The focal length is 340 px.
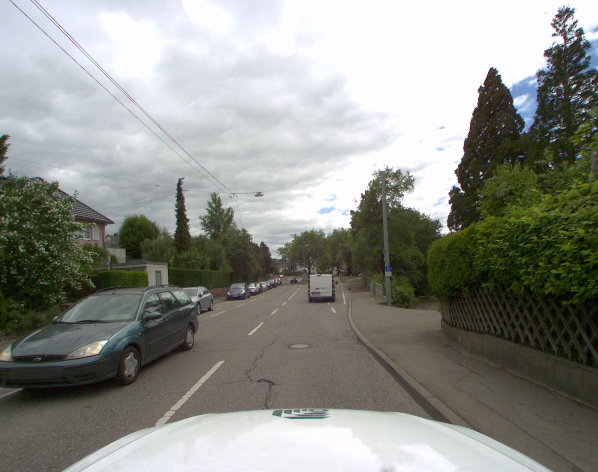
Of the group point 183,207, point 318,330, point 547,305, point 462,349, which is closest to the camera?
point 547,305

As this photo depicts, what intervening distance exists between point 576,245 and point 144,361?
598cm

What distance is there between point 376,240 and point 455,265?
31.3 metres

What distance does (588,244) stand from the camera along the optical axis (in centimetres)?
330

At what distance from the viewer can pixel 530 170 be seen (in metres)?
6.61

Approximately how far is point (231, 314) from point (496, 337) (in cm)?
1196

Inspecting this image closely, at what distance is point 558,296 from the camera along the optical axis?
367 cm

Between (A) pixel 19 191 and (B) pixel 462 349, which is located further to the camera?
(A) pixel 19 191

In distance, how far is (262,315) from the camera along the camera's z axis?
46.6 feet

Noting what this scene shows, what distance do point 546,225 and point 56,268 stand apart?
45.2 ft

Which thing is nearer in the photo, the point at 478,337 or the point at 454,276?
the point at 478,337

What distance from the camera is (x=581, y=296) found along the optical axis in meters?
3.61

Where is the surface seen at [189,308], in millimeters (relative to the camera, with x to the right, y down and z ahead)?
(-2556, 1684, 7844)

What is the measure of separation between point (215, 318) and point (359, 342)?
313 inches

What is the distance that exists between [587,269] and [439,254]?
357 centimetres

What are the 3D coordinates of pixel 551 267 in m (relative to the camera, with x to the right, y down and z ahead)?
(2.78, 0.35, 3.80)

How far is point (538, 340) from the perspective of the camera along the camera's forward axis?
4229 millimetres

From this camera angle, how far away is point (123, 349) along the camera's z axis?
5.02 meters

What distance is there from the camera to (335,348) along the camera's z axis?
720 cm

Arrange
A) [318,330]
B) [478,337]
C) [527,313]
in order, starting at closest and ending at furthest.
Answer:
[527,313] < [478,337] < [318,330]

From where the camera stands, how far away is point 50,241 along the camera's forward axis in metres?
11.8

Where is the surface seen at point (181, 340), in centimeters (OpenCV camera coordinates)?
(-272, 240, 770)

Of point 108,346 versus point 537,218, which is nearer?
point 537,218
